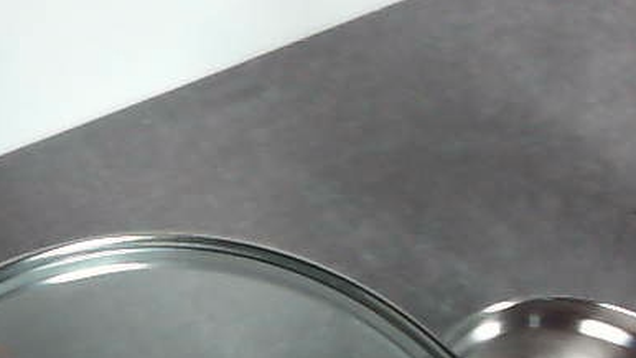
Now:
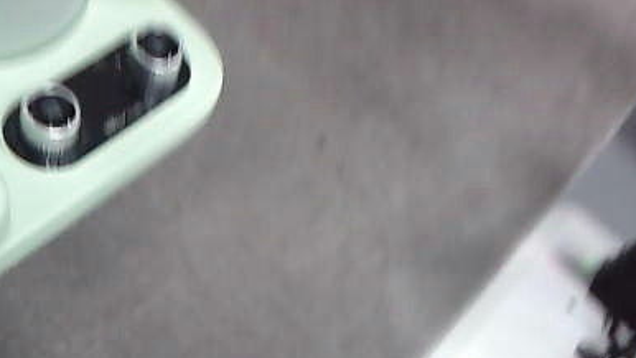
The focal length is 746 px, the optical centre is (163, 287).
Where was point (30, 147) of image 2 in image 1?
out of view
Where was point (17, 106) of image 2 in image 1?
out of view
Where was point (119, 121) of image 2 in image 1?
out of view
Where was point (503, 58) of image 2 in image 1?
out of view
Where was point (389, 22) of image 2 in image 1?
out of view
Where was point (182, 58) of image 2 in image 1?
out of view
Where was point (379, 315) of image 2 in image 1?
out of view
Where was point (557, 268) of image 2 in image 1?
out of view
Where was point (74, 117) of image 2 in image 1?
out of view
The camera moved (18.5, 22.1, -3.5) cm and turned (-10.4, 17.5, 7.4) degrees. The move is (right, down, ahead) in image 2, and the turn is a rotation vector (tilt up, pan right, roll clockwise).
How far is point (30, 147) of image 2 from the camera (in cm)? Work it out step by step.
In image 1: out of view, so can't triangulate
Depth by eye ≈ 41.0 cm
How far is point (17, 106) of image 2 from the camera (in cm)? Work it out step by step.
In image 1: out of view, so can't triangulate
Depth by eye ≈ 42.2 cm
